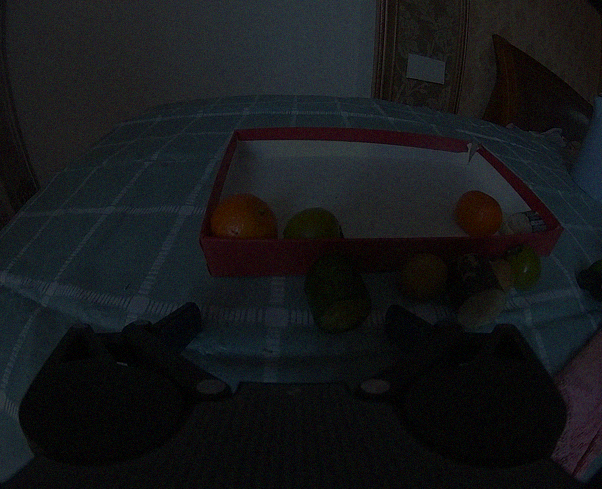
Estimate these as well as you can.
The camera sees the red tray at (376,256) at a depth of sixteen centimetres.
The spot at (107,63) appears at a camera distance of fifty-seven centimetres.
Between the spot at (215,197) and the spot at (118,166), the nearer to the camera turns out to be the spot at (215,197).
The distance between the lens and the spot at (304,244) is fifteen centimetres.
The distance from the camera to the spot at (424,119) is fifty centimetres.
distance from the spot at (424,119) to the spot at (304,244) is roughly fifty centimetres
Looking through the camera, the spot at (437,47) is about seventy centimetres away.
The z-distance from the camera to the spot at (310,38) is seventy centimetres.
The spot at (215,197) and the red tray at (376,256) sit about twelve centimetres from each other.
